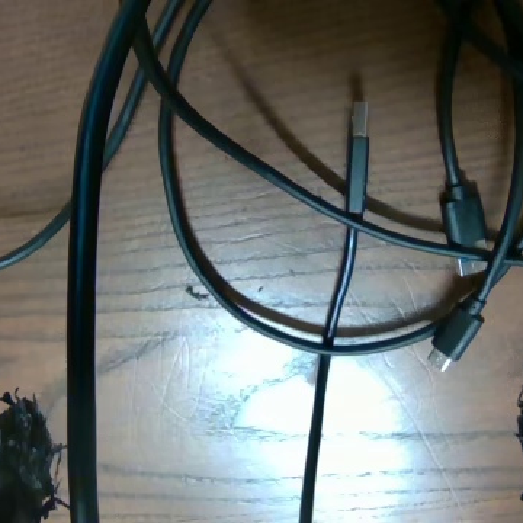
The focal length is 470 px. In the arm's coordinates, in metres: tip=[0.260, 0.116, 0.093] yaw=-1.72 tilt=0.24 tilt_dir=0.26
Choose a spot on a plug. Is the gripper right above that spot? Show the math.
Plug: at (464, 321)
Spot straight below the gripper: (296, 290)
Gap right in the image ≈ 0.065 m
Gap up in the image ≈ -0.006 m
Image right, in the arm's axes = (cos(yaw), sin(yaw)) = (cos(-1.72), sin(-1.72)) = (-0.149, -0.989)
Image up, in the arm's axes = (-sin(yaw), cos(yaw)) = (0.989, -0.149)
Move = gap right × image right + gap up × image up = 0.065 × (-0.149, -0.989) + (-0.006) × (0.989, -0.149) = (-0.016, -0.063) m
Target = tip + move = (0.260, 0.116) + (-0.016, -0.063) = (0.244, 0.053) m
Length of the move = √((-0.016)² + (-0.063)²) = 0.065 m
Lined up (within 0.02 m)? 0.065 ≥ 0.02, so no
